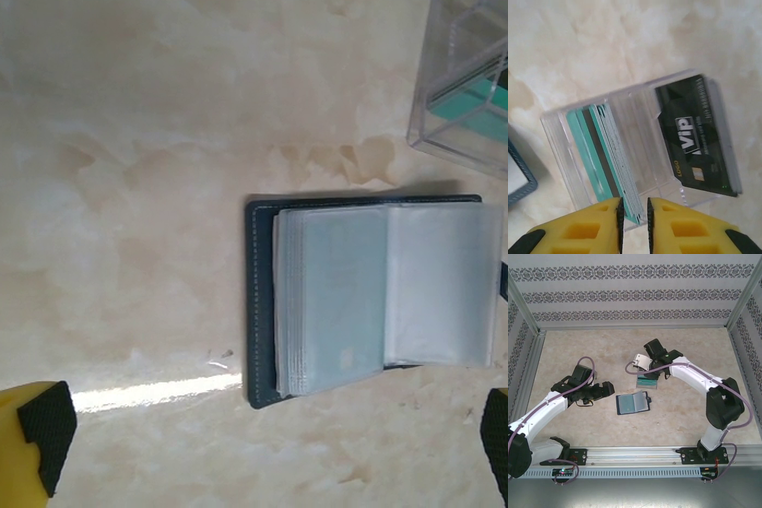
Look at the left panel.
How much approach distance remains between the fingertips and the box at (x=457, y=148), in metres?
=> 0.20 m
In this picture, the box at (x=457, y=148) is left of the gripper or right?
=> Right
